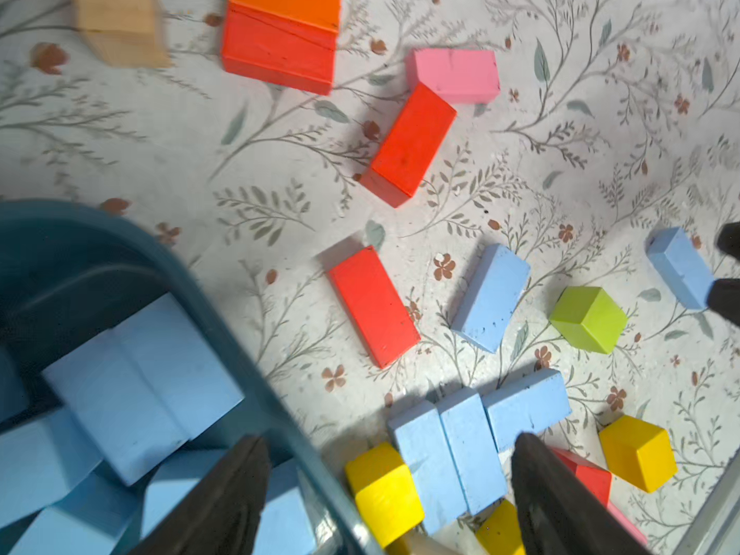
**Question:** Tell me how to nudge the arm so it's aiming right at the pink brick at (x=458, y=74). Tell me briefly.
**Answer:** Approximately 3.8 centimetres to the right and 8.2 centimetres up.

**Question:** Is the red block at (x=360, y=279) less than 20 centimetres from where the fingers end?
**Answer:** yes

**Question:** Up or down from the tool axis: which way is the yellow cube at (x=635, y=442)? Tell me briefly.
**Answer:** It's down.

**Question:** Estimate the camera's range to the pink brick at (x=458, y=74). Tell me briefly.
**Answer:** I'd say 21.9 centimetres.

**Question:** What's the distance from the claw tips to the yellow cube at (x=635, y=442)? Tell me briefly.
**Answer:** That's about 22.2 centimetres.

